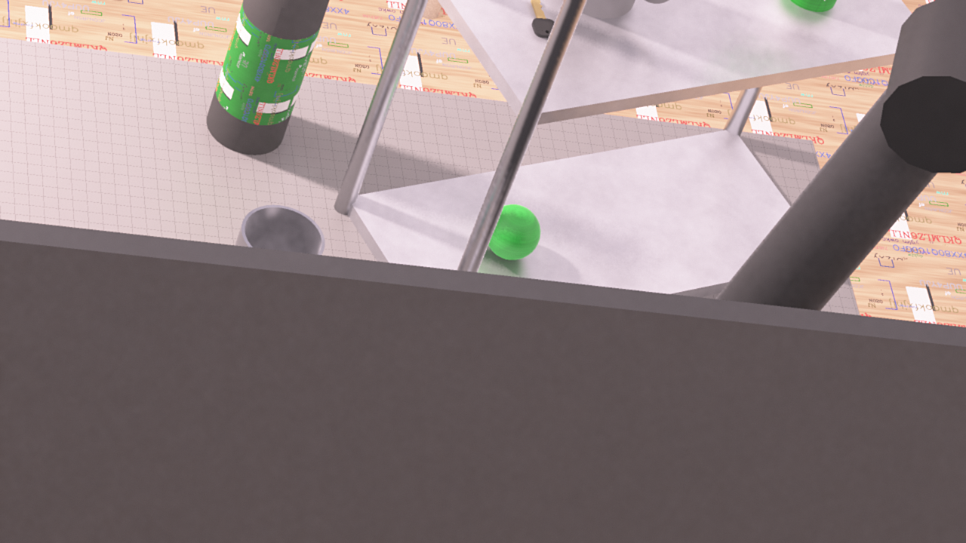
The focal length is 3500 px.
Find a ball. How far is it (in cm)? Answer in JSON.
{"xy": [515, 233], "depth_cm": 326.6}
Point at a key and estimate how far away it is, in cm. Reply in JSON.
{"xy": [541, 21], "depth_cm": 309.3}
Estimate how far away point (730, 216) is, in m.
3.44
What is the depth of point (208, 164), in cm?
330.0
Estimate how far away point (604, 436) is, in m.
2.52
